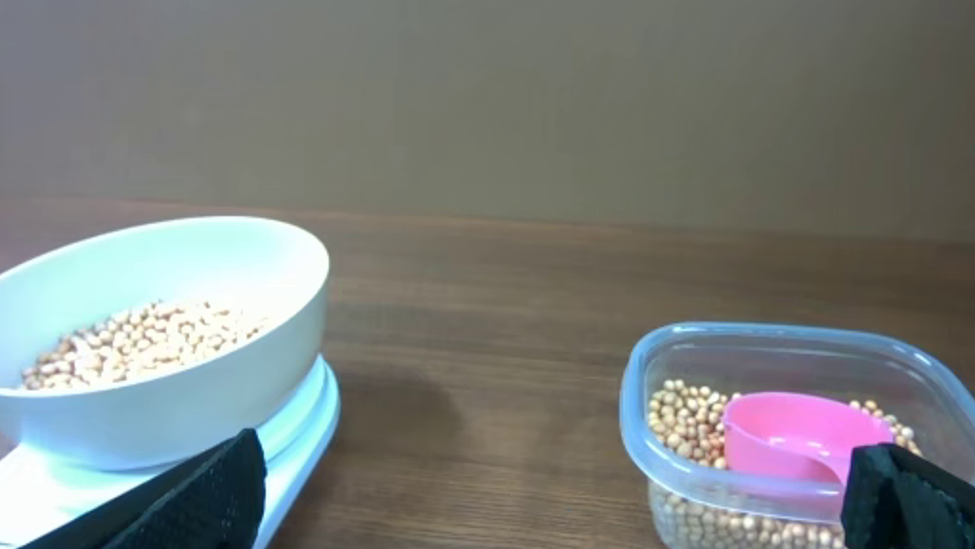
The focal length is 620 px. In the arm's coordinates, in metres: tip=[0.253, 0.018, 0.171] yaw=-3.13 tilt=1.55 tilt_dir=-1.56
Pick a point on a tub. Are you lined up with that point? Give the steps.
Tub: pixel (754, 538)
Where the gripper would land if lowered straight down: below the image
Error right in the image ≈ 0.080 m
Error up in the image ≈ 0.110 m
Image right, in the arm's axes = (cos(yaw), sin(yaw)) = (cos(-3.13), sin(-3.13)) = (-1.000, -0.012)
Image up, in the arm's axes = (-sin(yaw), cos(yaw)) = (0.012, -1.000)
Move = error right × image right + error up × image up = 0.080 × (-1.000, -0.012) + 0.110 × (0.012, -1.000) = (-0.079, -0.111) m
Target = tip + move = (0.253, 0.018) + (-0.079, -0.111) = (0.174, -0.093) m
Length of the move = √((-0.079)² + (-0.111)²) = 0.136 m
Lined up (within 0.02 m)? 0.136 ≥ 0.02, so no
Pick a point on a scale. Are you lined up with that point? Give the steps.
Scale: pixel (297, 437)
Where the gripper would land if lowered straight down: below the image
Error right in the image ≈ -0.139 m
Error up in the image ≈ 0.174 m
Image right, in the arm's axes = (cos(yaw), sin(yaw)) = (cos(-3.13), sin(-3.13)) = (-1.000, -0.012)
Image up, in the arm's axes = (-sin(yaw), cos(yaw)) = (0.012, -1.000)
Move = error right × image right + error up × image up = -0.139 × (-1.000, -0.012) + 0.174 × (0.012, -1.000) = (0.141, -0.172) m
Target = tip + move = (0.253, 0.018) + (0.141, -0.172) = (0.394, -0.154) m
Length of the move = √(0.141² + (-0.172)²) = 0.222 m
Lined up (within 0.02 m)? 0.222 ≥ 0.02, so no
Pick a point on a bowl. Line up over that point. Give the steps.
Bowl: pixel (142, 341)
Where the gripper would land if lowered straight down: below the image
Error right in the image ≈ -0.237 m
Error up in the image ≈ 0.212 m
Image right, in the arm's axes = (cos(yaw), sin(yaw)) = (cos(-3.13), sin(-3.13)) = (-1.000, -0.012)
Image up, in the arm's axes = (-sin(yaw), cos(yaw)) = (0.012, -1.000)
Move = error right × image right + error up × image up = -0.237 × (-1.000, -0.012) + 0.212 × (0.012, -1.000) = (0.240, -0.209) m
Target = tip + move = (0.253, 0.018) + (0.240, -0.209) = (0.493, -0.191) m
Length of the move = √(0.240² + (-0.209)²) = 0.318 m
Already lined up (within 0.02 m)? 0.318 ≥ 0.02, so no
